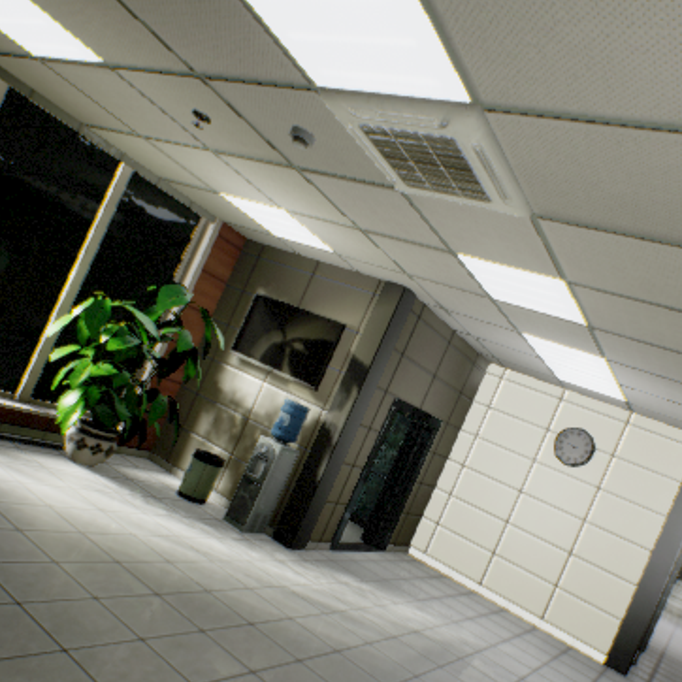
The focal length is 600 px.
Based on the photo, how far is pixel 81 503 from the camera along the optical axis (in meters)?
5.56

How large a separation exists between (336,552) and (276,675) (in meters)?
3.71

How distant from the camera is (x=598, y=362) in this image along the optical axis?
6290 millimetres

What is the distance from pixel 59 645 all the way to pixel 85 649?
13cm

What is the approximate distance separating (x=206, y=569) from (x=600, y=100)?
4534 mm

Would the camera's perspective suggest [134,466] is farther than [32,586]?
Yes

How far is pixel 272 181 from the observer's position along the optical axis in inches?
217

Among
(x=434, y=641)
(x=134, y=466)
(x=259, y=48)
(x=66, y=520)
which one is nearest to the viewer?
(x=259, y=48)

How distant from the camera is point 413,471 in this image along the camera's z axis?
8.55 metres

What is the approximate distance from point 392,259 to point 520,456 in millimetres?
4233

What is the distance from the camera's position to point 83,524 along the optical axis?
508cm

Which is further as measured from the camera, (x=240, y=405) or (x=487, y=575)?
(x=487, y=575)

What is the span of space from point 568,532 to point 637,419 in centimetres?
187

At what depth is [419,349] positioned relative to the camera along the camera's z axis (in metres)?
7.67

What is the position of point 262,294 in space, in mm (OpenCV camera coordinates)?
(-964, -545, 8018)

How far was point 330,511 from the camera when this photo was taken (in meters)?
7.18

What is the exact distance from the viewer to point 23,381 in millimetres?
7054

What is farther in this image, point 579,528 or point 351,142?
point 579,528

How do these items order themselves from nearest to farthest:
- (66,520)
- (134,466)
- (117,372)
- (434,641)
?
(66,520) < (434,641) < (117,372) < (134,466)

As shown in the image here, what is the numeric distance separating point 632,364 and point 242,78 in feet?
14.2

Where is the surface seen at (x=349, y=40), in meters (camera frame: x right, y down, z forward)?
(0.06, -1.32, 2.88)

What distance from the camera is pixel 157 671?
3.30 metres

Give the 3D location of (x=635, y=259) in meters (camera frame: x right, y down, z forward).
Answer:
(1.77, -0.48, 3.53)
